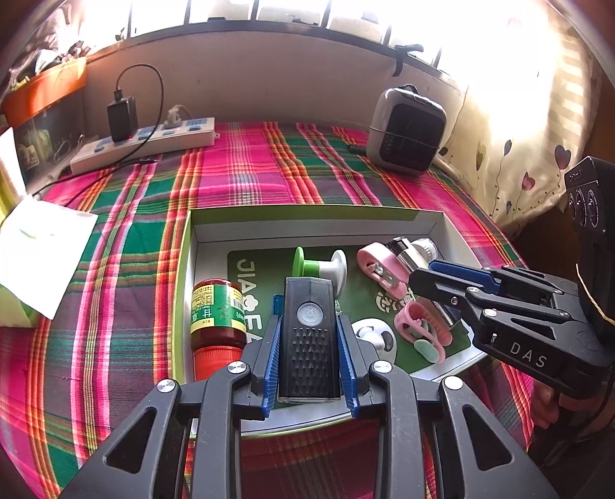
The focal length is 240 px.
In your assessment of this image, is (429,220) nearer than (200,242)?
No

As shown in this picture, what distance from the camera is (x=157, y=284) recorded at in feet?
0.488

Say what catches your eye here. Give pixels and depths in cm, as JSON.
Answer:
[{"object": "power strip", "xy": [149, 147], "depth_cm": 25.7}, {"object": "black light", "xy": [309, 334], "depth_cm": 10.7}, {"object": "shallow box", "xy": [315, 219], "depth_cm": 18.9}, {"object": "plaid table", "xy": [250, 169], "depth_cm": 26.8}, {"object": "red-capped jar", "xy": [217, 319], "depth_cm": 11.1}, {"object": "pink clip", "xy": [379, 265], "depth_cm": 17.9}]

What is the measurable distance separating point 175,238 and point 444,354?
22.7 centimetres

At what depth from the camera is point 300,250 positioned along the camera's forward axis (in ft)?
0.490

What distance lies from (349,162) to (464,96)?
398 millimetres

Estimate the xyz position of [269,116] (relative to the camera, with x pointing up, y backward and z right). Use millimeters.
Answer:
(302, -423, -77)

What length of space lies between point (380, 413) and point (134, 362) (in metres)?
0.142

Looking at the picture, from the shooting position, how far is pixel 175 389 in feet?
0.205

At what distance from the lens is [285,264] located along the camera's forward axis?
7.14 inches

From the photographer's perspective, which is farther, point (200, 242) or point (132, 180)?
point (132, 180)

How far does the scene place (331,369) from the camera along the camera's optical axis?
99mm

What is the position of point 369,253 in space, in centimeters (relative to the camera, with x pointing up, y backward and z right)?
(0.6, -17.8, 4.8)

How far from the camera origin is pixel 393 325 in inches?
6.40

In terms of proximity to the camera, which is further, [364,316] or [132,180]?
[132,180]

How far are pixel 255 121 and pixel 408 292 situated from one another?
0.406 metres

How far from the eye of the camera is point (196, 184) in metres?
0.229

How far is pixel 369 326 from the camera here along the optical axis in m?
0.134
